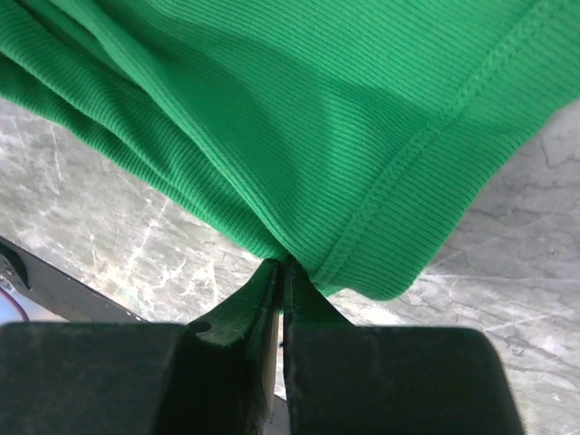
Assess if the point at (237,70) is at a larger distance from the camera than the point at (15,75). (yes/no)
=> No.
Given 4.8 centimeters, is the point at (339,198) nearer the camera than that? (yes/no)
=> No.
Which of the point at (470,176) or the point at (549,325) is the shorter distance from the camera?
=> The point at (470,176).
Camera-to-point at (108,132) range (centimetres)?
=> 15 centimeters.
What is the depth value of the point at (202,32) (centimetres)?
=> 12 centimeters.
How long would a straight line from the point at (470,176) to the point at (15,75) be (centimetres)?
=> 18 centimeters.
Q: distance between the point at (108,132) and the point at (237,70) (centimetres)?
=> 7 centimeters.
